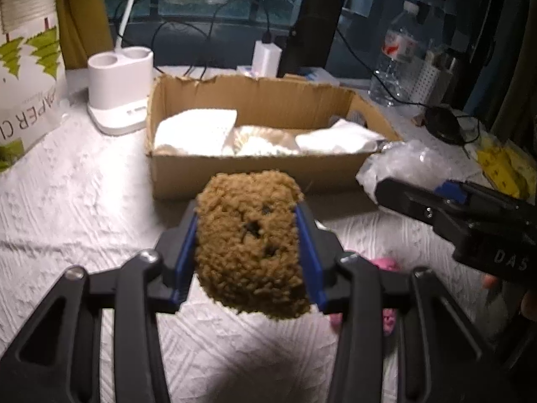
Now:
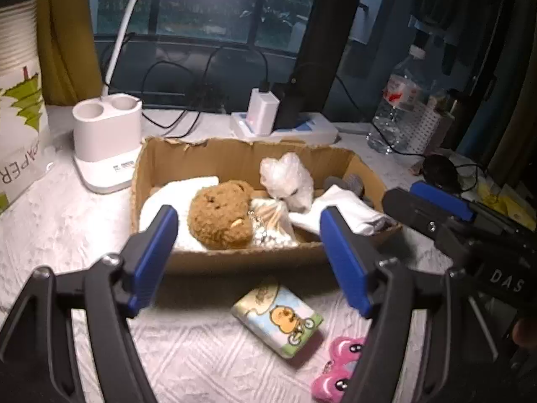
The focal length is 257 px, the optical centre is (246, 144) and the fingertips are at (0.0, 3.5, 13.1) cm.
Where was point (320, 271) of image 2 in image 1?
[330, 197]
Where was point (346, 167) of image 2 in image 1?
[348, 107]
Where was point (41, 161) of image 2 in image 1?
[57, 111]
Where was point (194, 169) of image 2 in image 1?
[204, 103]
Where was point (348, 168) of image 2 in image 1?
[350, 108]
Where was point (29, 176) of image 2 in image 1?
[45, 124]
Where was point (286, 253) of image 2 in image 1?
[295, 162]
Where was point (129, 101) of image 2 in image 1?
[141, 53]
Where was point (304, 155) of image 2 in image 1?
[306, 91]
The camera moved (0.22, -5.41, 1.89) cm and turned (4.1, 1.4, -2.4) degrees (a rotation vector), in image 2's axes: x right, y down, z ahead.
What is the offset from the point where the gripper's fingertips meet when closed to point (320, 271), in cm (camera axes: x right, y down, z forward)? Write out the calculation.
Same point in image 1: (330, 197)
Lens distortion: too large to triangulate
Depth by eye ≈ 23.8 cm
Right of the camera ≈ 7.7 cm
Down from the camera ≈ 13.3 cm
Offset = (right, down, depth) - fingertips = (7.7, 13.3, 23.8) - (0.0, 3.5, 13.1) = (7.7, 9.8, 10.7) cm
Would closing now pinch that exact spot? no
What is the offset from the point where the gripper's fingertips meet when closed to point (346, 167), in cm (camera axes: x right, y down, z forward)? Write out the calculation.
Same point in image 1: (348, 107)
Lens distortion: too large to triangulate
Depth by eye ≈ 33.0 cm
Right of the camera ≈ 13.5 cm
Down from the camera ≈ 3.0 cm
Offset = (right, down, depth) - fingertips = (13.5, 3.0, 33.0) - (0.0, 3.5, 13.1) = (13.5, -0.5, 19.9) cm
Would closing now pinch that exact spot? no
